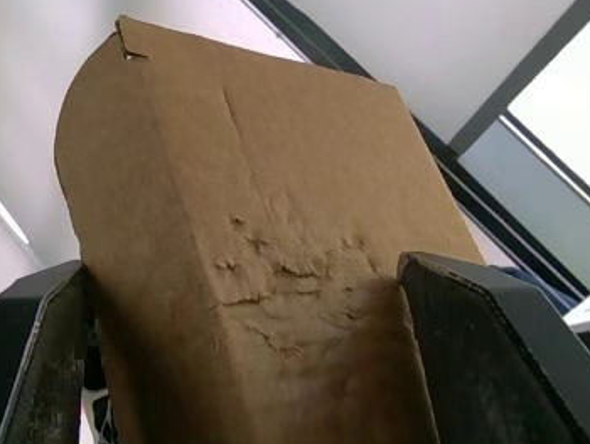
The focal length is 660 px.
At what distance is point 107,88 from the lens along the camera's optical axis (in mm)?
104

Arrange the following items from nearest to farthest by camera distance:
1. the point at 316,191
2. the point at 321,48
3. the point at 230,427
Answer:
1. the point at 230,427
2. the point at 316,191
3. the point at 321,48

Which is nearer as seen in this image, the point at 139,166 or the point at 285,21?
the point at 139,166

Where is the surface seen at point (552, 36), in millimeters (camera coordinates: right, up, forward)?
(279, 203, 768)

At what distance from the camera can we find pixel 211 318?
0.276 ft

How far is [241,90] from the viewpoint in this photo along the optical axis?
113mm

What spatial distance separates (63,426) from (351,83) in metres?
0.091

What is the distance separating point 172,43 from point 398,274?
0.053 metres

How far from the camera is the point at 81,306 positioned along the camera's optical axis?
9.6cm

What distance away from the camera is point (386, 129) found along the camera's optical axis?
0.142 meters

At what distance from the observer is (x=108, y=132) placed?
0.102 metres

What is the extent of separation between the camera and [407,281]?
106 millimetres

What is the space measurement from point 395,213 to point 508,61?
2.419 feet

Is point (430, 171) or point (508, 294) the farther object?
point (430, 171)

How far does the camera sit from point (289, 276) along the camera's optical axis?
0.313ft

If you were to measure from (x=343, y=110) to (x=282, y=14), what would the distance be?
2.825 ft

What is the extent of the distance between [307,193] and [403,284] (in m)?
0.021

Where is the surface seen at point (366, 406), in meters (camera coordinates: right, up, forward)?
(0.010, -0.025, 0.092)

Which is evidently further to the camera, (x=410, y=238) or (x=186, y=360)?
(x=410, y=238)

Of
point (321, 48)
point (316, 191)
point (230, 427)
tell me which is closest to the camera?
point (230, 427)

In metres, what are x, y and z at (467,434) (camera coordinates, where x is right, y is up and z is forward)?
(0.021, -0.026, 0.085)

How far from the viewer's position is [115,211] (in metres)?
0.098
